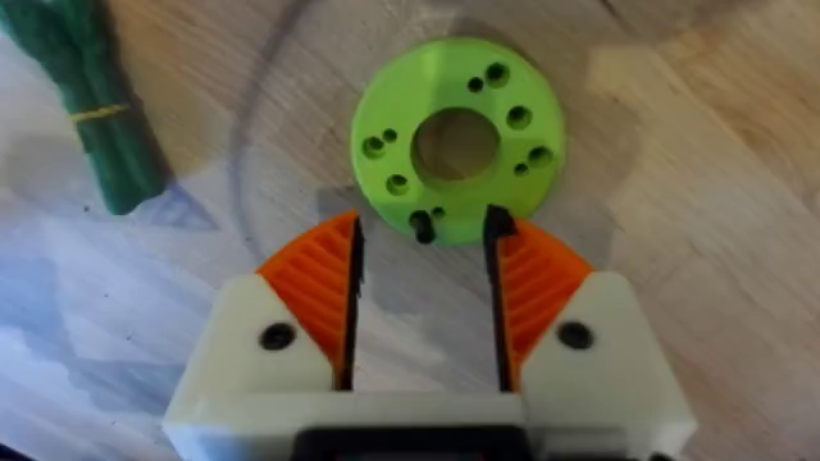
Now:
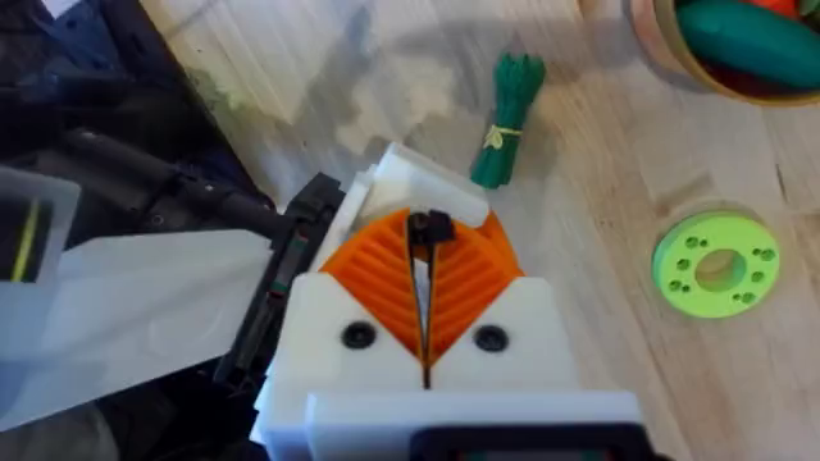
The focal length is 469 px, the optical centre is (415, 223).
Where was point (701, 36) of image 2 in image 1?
out of view
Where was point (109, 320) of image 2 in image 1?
out of view
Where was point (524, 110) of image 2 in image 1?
[96, 71]
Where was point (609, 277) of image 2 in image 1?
[410, 261]
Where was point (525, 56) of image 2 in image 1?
out of view
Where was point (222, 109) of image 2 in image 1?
out of view
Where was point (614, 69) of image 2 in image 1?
out of view
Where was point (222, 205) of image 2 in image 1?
out of view
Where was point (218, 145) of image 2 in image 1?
out of view
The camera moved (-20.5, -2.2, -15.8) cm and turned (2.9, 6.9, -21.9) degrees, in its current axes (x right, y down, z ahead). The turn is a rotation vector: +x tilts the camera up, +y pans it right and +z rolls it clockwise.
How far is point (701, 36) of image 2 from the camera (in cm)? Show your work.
In image 1: out of view, so can't triangulate
Depth by eye ≈ 24.8 cm
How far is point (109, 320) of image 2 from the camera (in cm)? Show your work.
In image 1: out of view, so can't triangulate
Depth by eye ≈ 15.4 cm
